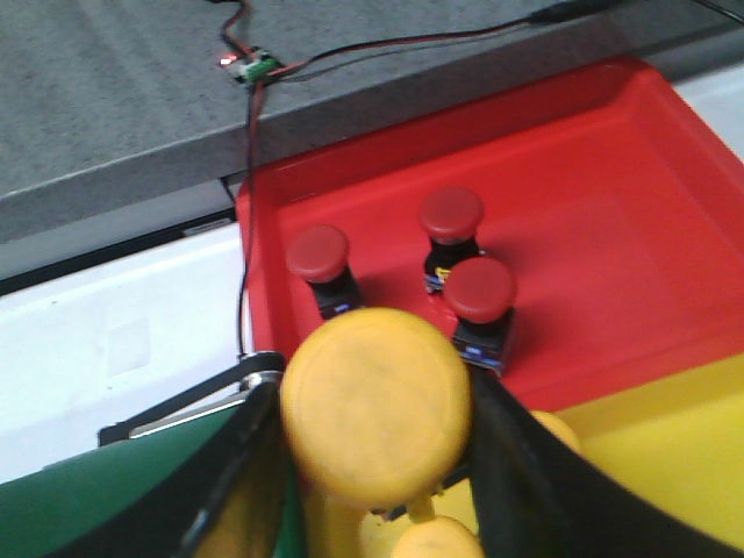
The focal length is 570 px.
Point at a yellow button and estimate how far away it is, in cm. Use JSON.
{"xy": [376, 403], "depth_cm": 10.2}
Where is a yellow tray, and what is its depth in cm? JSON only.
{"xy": [652, 453], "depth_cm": 30.4}
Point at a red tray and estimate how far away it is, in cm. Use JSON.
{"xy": [605, 186], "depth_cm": 41.2}
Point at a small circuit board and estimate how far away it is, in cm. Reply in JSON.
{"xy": [249, 68], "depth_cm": 39.6}
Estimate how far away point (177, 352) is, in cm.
40.2
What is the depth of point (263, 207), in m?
0.438
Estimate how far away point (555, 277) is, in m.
0.375
